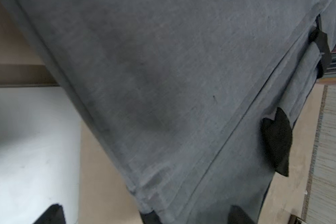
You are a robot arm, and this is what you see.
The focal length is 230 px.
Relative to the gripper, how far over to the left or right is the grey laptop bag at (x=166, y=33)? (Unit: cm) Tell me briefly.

0.8 cm to the right or so.

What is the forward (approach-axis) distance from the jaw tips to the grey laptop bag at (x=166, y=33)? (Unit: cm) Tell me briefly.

5.5 cm.

